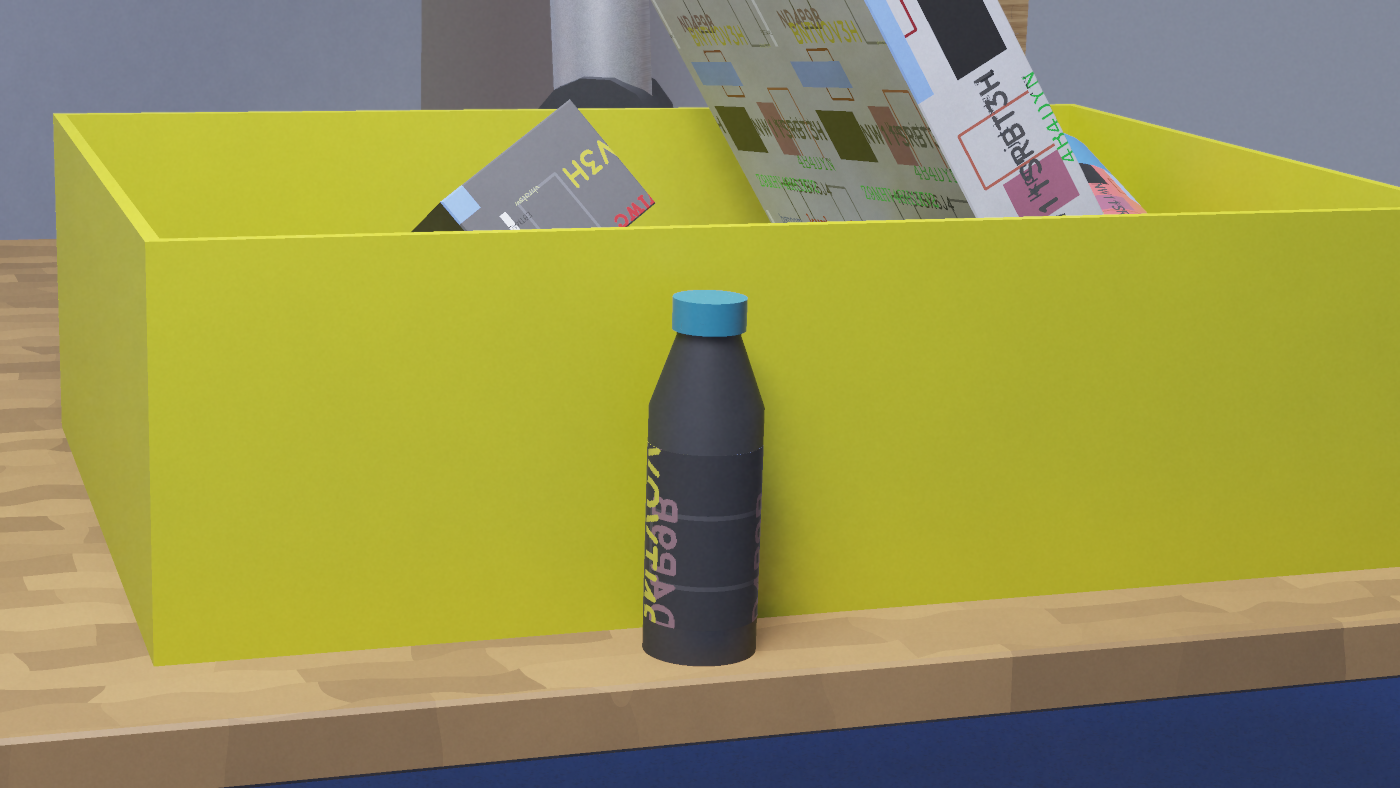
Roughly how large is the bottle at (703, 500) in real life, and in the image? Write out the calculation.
True size ≈ 15.1 cm
Edges: (698, 665), (710, 290)
Size in the image = √((710 − 698)² + (665 − 290)²) = 375 px
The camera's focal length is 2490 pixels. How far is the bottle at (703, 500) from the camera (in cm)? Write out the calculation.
Distance from the camera = focal length × true size ÷ size in the image = 2490 × 15.1 ÷ 375 = 100.3 cm
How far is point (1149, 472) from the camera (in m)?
1.116
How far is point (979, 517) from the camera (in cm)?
109.2
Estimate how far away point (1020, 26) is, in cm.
304.5
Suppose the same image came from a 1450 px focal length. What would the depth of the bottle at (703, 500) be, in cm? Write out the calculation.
Distance from the camera = focal length × true size ÷ size in the image = 1450 × 15.1 ÷ 375 = 58.4 cm
